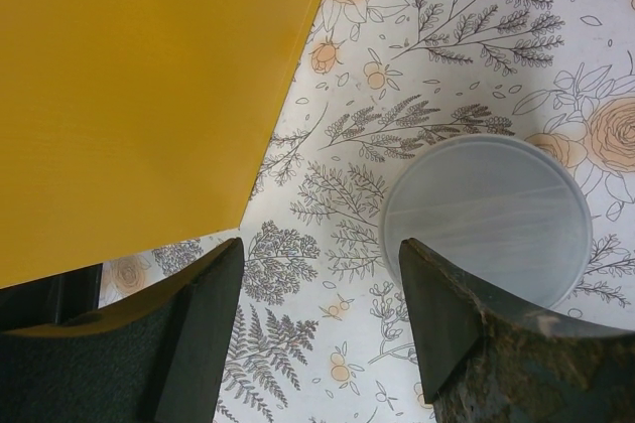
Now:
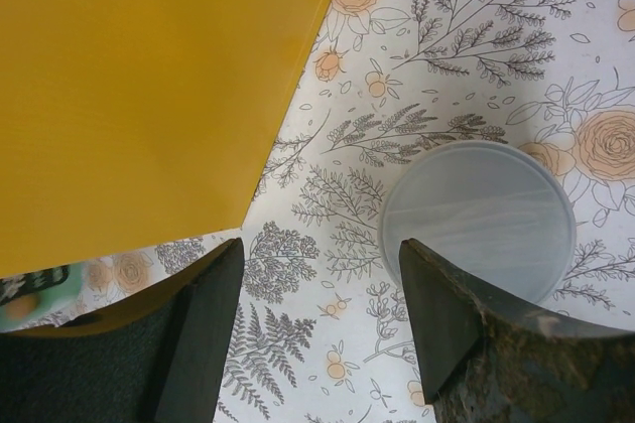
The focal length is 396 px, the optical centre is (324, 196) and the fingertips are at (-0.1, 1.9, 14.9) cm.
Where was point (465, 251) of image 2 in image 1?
[473, 252]
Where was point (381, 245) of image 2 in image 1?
[383, 244]
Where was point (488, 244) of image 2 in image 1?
[497, 244]
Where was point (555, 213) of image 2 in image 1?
[569, 210]
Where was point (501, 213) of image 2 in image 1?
[510, 211]
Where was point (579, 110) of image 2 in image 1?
[590, 97]
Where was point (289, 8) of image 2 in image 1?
out of view
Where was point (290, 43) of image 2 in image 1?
[285, 36]
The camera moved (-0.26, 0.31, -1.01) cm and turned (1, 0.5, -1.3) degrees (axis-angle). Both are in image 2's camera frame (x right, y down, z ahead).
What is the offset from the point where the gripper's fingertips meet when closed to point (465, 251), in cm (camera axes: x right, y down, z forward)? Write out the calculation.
Match in image 1: (473, 252)
Lens distortion: small, but the parallax is too slight for a reliable depth
Depth by eye ≈ 15.9 cm
Right of the camera = (x − centre x) × depth / focal length = (465 − 324) × 15.9 / 396 = 5.7 cm
Down from the camera = (y − centre y) × depth / focal length = (251 − 196) × 15.9 / 396 = 2.2 cm
From the fingertips = (right, down, depth) − fingertips = (5.7, 2.2, 15.9) − (-0.1, 1.9, 14.9) = (5.8, 0.3, 1.0) cm
Between the fingers? no
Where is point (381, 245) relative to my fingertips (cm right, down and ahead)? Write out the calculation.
Match in image 1: (383, 244)
Lens distortion: small
With the camera's turn undone = (383, 244) rotated by (-1, -0.5, 1.3) degrees = (378, 252)
Shift in y = 252 − 245 = 7 px, too small to triangulate
Depth by eye ≈ 17.1 cm
Right of the camera = (x − centre x) × depth / focal length = (381 − 324) × 17.1 / 396 = 2.5 cm
Down from the camera = (y − centre y) × depth / focal length = (245 − 196) × 17.1 / 396 = 2.1 cm
From the fingertips = (right, down, depth) − fingertips = (2.5, 2.1, 17.1) − (-0.1, 1.9, 14.9) = (2.6, 0.2, 2.2) cm
Between the fingers? no
